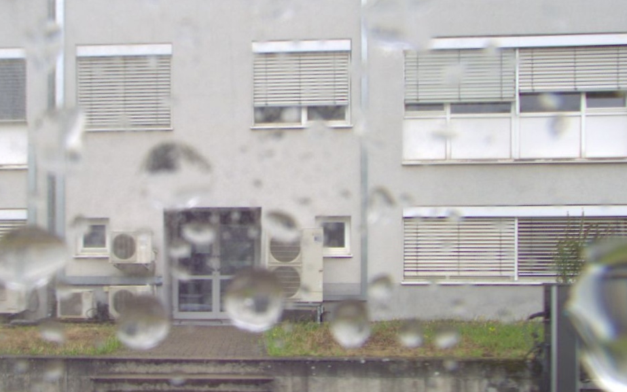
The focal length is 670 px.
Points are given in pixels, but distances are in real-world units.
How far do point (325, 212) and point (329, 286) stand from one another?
1353mm

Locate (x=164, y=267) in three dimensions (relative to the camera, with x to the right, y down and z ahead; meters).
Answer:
(-2.93, 1.32, 12.91)

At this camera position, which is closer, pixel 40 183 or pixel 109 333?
pixel 109 333

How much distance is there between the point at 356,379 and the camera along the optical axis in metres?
7.31

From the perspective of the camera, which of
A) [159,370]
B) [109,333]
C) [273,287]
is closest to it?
[159,370]

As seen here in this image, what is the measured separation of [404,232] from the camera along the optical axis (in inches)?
521

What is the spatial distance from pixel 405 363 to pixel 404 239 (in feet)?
19.4

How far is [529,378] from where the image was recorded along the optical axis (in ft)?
24.7

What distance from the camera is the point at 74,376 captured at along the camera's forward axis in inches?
276

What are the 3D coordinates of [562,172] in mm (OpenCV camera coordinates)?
(4537, -354, 13582)

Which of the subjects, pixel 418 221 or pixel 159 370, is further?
pixel 418 221

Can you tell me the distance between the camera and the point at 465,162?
13563 millimetres

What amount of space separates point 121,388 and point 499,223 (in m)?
8.73

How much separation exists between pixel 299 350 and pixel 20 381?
129 inches

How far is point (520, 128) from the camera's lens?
13.8 meters

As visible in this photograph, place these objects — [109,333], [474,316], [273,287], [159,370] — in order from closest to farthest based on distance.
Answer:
[159,370] < [109,333] < [273,287] < [474,316]

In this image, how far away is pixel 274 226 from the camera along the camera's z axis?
509 inches

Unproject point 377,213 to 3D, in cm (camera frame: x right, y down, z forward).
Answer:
(117, 34, 1313)

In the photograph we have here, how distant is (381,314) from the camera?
12904 mm

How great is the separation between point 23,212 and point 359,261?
663cm

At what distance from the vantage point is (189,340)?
923cm

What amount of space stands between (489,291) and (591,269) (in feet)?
12.6

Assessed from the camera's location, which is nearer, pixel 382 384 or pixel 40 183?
pixel 382 384
